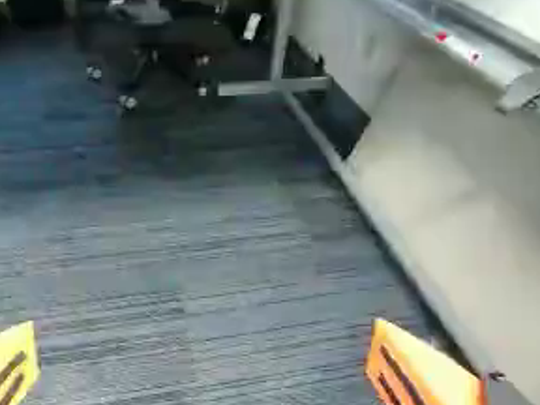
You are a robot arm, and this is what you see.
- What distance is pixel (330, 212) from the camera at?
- 1.59 m
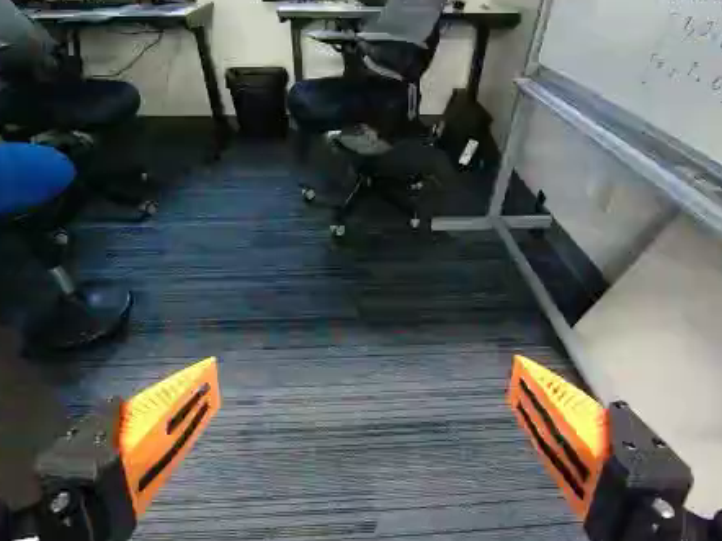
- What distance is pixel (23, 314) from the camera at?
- 1.27 m
